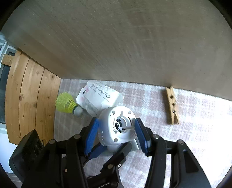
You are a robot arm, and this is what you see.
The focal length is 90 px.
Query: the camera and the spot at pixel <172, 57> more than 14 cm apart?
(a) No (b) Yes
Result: (a) No
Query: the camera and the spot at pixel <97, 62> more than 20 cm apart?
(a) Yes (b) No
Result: (b) No
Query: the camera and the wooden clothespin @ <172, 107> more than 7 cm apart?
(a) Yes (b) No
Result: (a) Yes
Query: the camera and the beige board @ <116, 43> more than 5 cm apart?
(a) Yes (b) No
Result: (a) Yes
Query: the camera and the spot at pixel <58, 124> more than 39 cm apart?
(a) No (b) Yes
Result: (a) No
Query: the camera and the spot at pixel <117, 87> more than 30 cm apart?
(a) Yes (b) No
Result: (b) No
